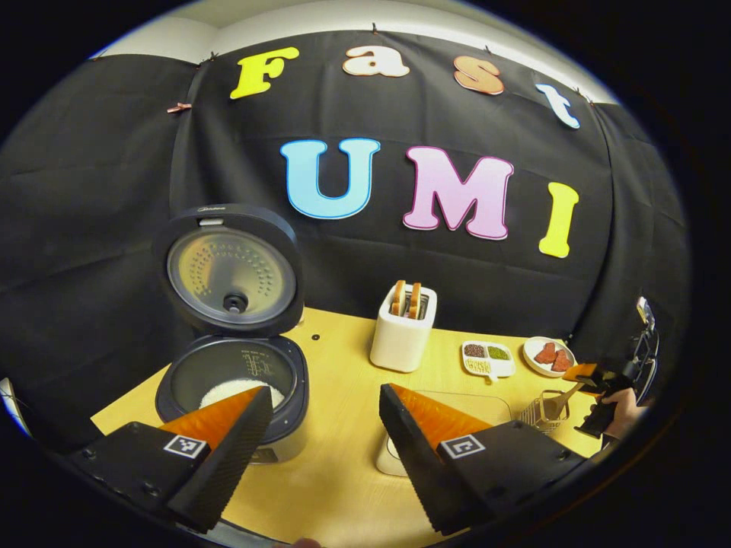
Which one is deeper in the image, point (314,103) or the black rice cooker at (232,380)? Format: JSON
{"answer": "point (314,103)"}
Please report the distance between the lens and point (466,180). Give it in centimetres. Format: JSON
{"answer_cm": 70.0}
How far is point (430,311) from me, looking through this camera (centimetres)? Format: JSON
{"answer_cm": 55.7}
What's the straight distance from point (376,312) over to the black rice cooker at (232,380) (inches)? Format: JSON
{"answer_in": 23.3}
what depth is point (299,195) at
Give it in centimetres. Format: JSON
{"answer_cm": 77.1}
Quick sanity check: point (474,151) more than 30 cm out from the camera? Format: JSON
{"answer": true}
